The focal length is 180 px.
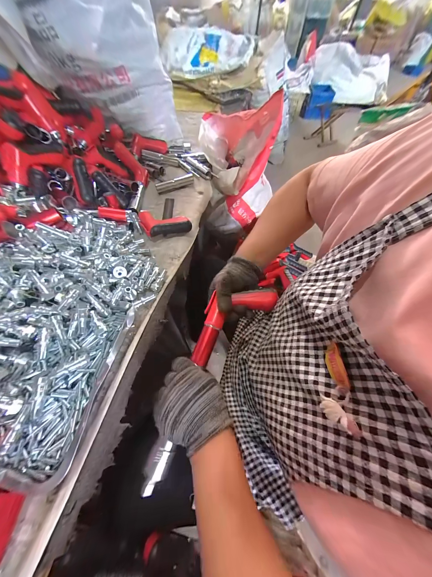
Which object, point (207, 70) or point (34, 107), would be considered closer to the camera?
point (34, 107)

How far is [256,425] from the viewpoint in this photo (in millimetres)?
341

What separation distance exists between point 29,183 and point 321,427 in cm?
68.1

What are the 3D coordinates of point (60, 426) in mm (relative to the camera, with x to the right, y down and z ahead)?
(-223, 196, 261)

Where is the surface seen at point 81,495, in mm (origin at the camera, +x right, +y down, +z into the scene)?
(-178, 273, 242)

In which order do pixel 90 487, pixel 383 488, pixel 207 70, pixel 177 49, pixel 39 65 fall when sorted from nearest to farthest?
pixel 383 488 < pixel 90 487 < pixel 39 65 < pixel 207 70 < pixel 177 49

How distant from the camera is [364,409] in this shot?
143mm

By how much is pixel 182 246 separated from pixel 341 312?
15.35 inches

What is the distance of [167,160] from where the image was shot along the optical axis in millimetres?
681

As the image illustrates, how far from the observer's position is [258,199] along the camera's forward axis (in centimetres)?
76.9

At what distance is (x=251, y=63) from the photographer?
113.7cm

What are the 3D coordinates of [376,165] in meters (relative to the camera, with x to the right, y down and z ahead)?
(0.175, -0.134, 0.200)

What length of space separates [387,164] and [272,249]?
0.583 feet

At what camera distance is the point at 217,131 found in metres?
0.716

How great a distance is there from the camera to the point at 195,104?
1156 millimetres

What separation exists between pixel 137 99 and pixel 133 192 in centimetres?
33.7

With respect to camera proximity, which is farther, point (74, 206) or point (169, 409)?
point (74, 206)

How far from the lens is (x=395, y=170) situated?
179 millimetres

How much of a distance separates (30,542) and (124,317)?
27.7 cm

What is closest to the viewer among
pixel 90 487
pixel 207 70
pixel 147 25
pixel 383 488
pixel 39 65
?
pixel 383 488

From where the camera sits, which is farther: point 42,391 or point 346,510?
point 42,391

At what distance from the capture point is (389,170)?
7.29 inches

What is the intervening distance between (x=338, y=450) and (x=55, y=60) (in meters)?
0.980
